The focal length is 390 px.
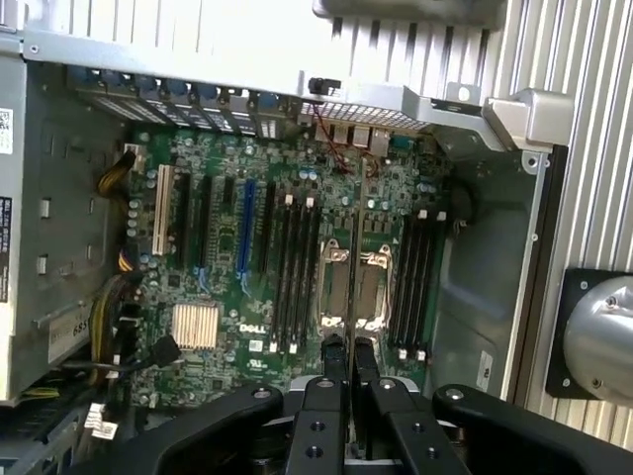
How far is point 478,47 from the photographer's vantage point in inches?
16.26

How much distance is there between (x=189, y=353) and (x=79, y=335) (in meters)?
0.107

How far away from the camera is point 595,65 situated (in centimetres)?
42.9

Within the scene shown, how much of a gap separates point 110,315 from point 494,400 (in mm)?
298

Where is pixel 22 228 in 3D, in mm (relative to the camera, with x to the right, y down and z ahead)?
(-180, -8, 236)

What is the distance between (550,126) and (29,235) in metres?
0.346

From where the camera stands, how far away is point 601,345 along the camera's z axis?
1.386 ft

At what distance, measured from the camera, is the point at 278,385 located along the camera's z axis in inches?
16.25

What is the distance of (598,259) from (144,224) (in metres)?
0.512

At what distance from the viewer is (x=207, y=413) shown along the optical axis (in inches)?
3.60

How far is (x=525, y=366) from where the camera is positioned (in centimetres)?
27.4

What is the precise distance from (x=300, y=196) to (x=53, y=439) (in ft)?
0.941

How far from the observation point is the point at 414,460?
7.3 cm

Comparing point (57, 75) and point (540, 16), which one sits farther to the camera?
point (540, 16)

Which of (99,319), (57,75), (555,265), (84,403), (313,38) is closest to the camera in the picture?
(57,75)

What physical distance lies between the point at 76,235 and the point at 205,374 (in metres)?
0.191

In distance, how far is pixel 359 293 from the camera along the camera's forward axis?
1.344ft

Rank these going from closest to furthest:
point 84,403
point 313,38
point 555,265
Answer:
point 84,403
point 313,38
point 555,265

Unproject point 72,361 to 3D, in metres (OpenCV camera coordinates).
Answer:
(-0.196, 0.096, 0.310)

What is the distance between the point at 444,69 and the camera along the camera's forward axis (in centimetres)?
41.1

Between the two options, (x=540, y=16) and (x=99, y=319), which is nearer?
(x=99, y=319)

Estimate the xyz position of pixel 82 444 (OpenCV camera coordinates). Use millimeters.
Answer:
(-205, 178, 338)

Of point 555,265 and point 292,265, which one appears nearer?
point 292,265
